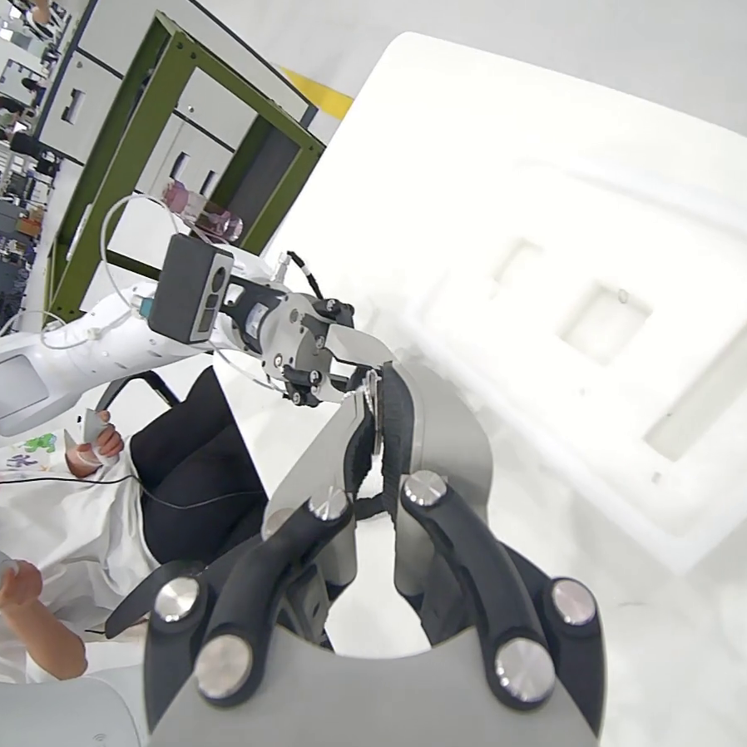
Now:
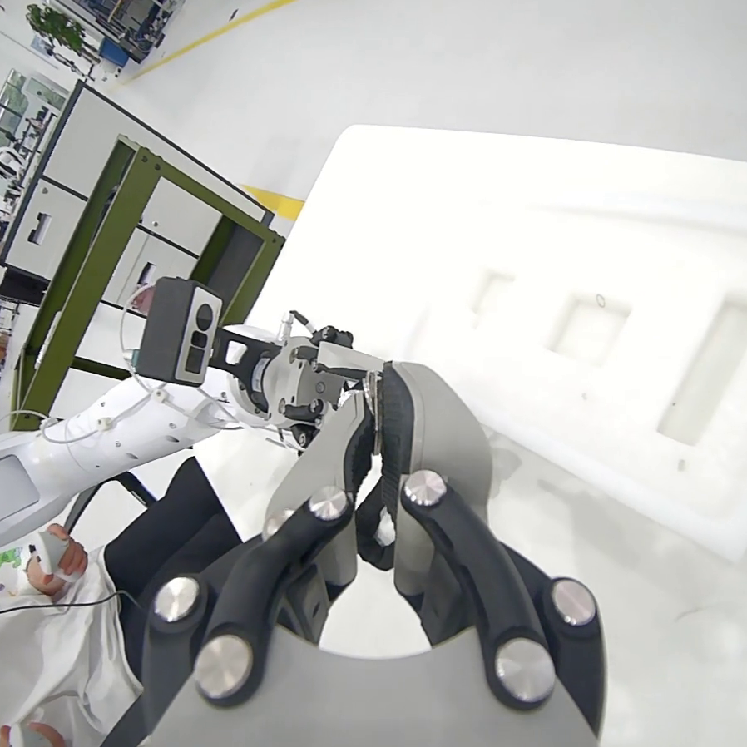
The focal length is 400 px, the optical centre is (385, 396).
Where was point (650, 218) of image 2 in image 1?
[698, 214]
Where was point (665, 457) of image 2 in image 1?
[644, 467]
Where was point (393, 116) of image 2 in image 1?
[461, 10]
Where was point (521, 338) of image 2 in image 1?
[534, 317]
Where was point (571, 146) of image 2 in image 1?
[636, 107]
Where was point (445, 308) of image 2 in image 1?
[466, 269]
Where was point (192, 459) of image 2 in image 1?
[210, 369]
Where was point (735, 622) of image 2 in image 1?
[670, 623]
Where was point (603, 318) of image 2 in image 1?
[622, 313]
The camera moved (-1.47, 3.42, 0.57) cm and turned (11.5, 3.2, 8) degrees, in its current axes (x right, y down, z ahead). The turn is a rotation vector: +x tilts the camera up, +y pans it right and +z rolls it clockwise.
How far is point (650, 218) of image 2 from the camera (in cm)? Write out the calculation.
Match in image 1: (698, 214)
Lens distortion: too large to triangulate
Depth by eye ≈ 28.0 cm
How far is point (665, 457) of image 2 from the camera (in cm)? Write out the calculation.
Match in image 1: (644, 467)
Lens distortion: too large to triangulate
Depth by eye ≈ 24.2 cm
